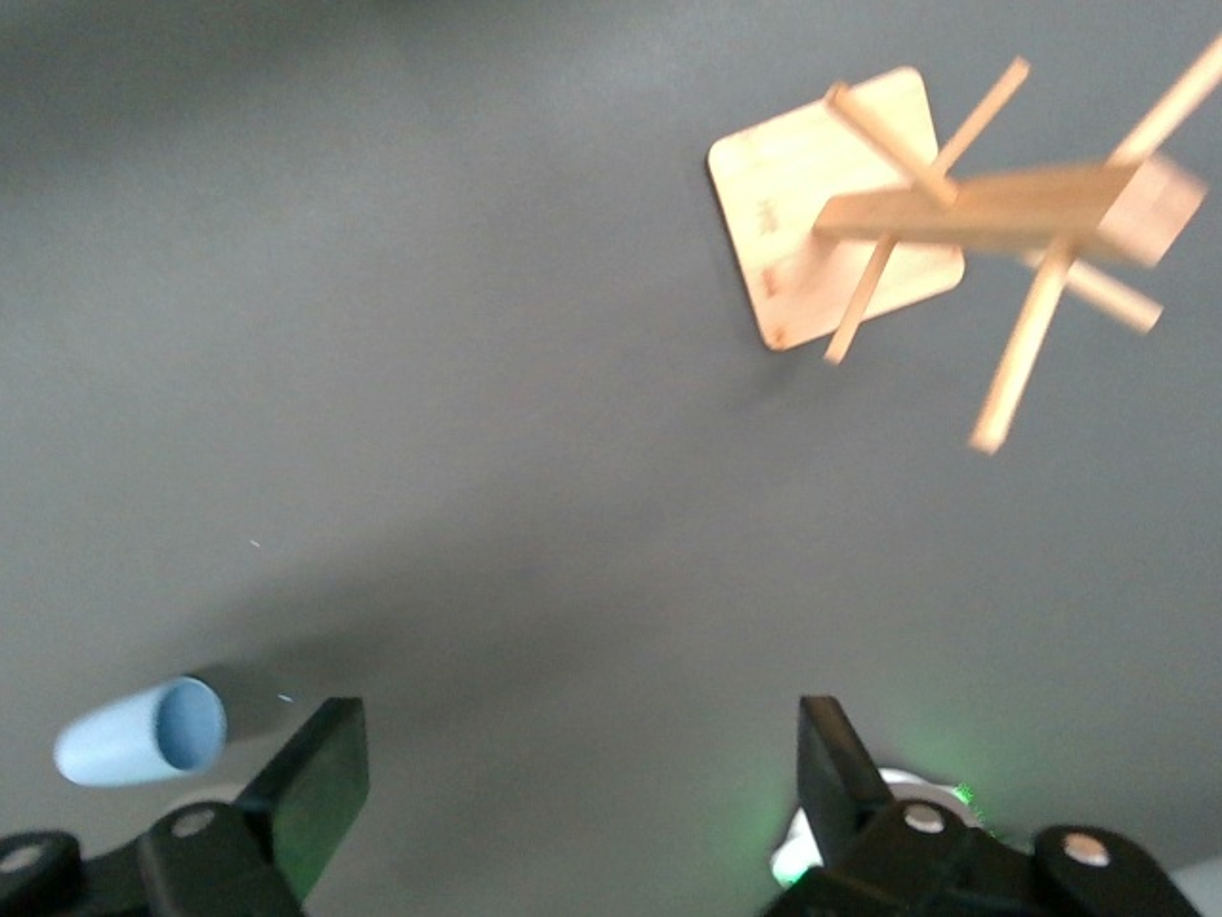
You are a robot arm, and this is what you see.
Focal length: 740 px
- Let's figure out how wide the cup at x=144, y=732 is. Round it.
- Just about 7 cm.
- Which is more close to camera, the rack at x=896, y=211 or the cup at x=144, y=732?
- Closer: the rack
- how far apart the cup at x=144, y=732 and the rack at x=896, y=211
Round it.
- Approximately 65 cm.
